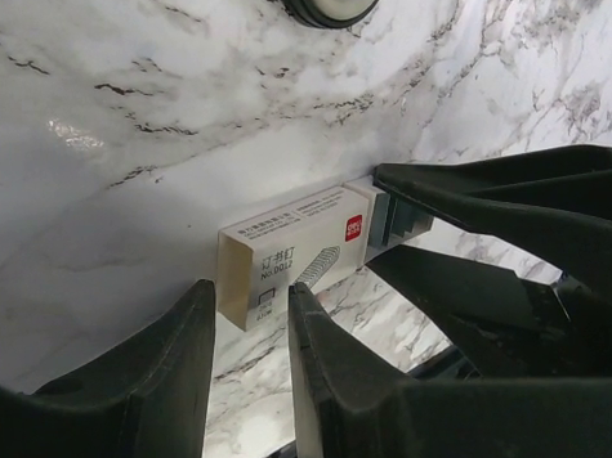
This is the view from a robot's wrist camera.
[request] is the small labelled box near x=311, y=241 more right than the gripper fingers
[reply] Yes.
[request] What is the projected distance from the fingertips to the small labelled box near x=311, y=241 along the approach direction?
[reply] For the fingertips to be even with the small labelled box near x=311, y=241, the arm must advance 1.5cm.
